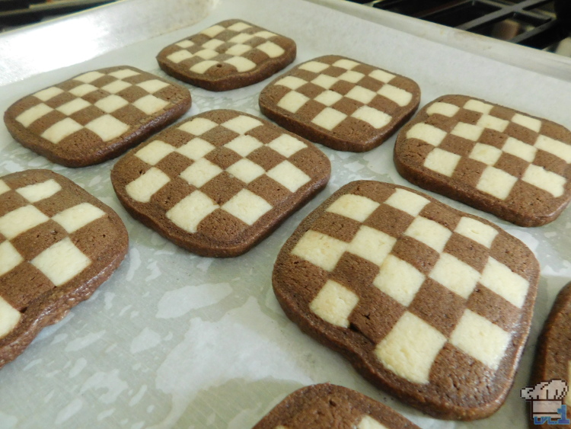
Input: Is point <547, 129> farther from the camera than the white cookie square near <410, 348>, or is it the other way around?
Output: point <547, 129>
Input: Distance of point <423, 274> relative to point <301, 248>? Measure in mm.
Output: 29 millimeters
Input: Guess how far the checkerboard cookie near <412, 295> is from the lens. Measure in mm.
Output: 115 millimeters
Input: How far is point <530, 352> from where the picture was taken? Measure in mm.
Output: 114 millimeters
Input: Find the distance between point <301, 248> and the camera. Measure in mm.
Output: 126 millimeters
